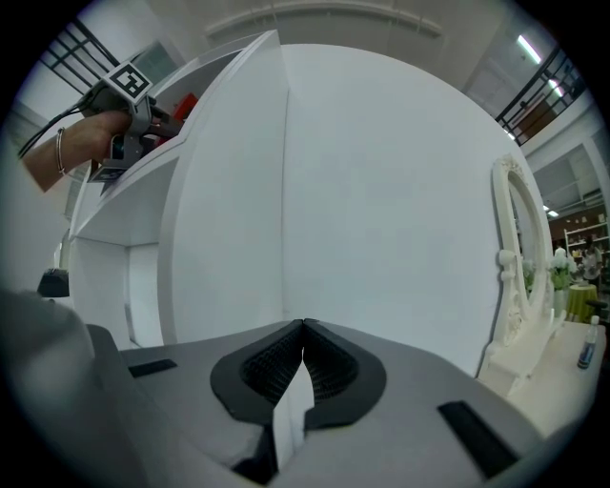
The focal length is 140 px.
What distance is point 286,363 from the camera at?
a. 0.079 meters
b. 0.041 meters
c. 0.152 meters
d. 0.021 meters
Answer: a
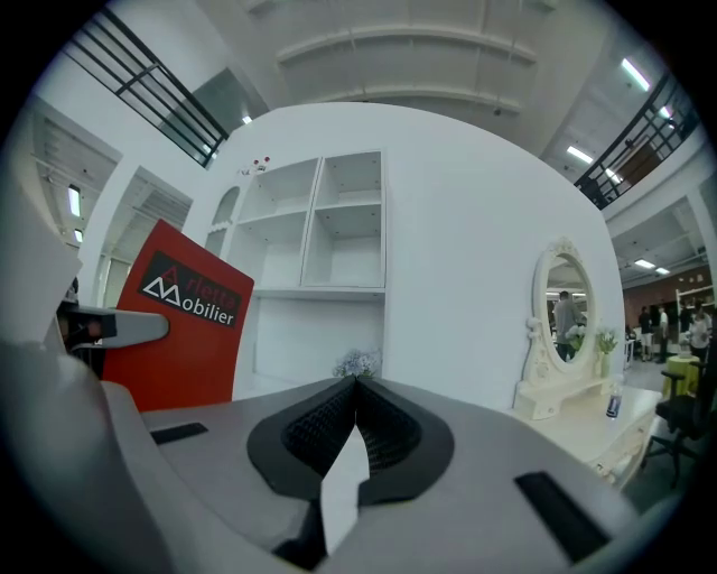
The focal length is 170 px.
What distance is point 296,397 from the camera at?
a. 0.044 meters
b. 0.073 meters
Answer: b
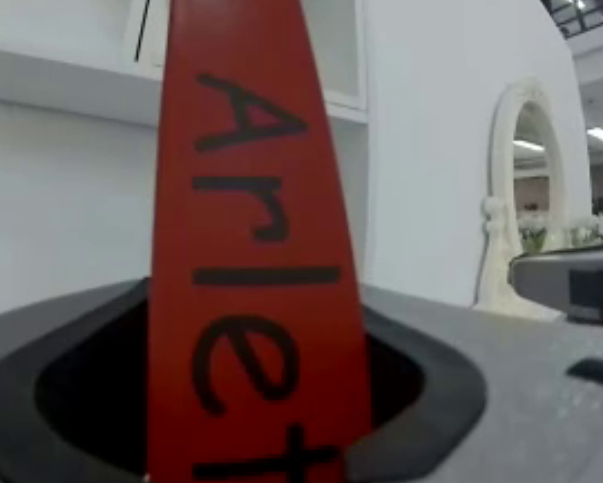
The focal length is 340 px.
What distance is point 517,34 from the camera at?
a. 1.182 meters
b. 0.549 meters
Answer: a
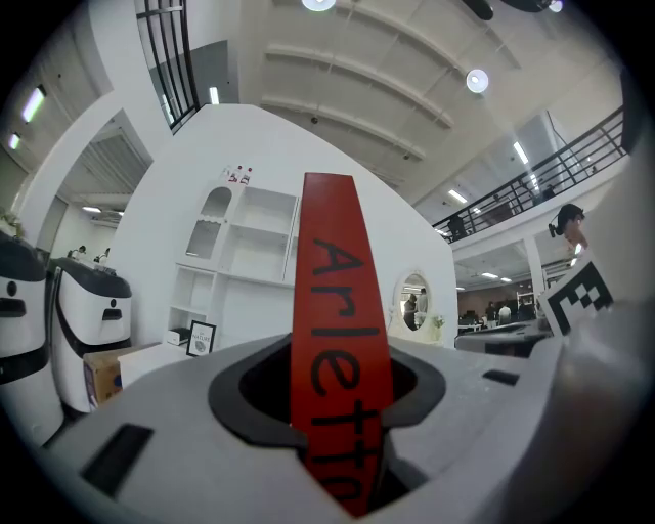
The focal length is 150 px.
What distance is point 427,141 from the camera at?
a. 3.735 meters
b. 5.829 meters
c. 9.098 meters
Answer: a
